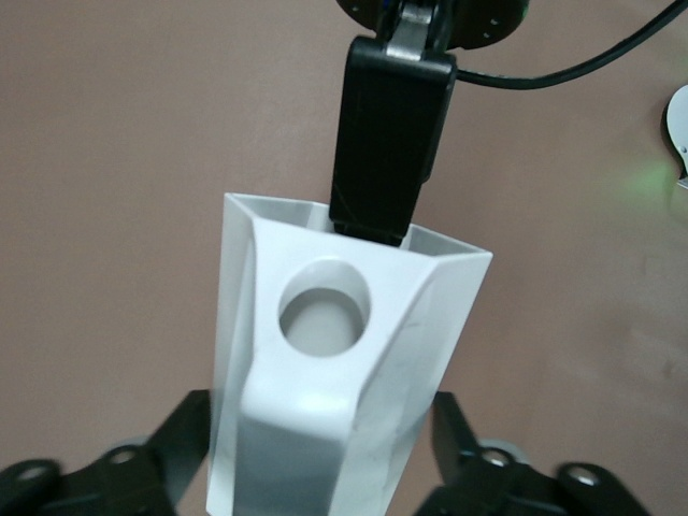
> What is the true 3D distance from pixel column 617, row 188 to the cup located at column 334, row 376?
646 mm
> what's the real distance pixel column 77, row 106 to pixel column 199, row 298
260 mm
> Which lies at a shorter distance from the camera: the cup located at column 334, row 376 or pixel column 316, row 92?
the cup located at column 334, row 376
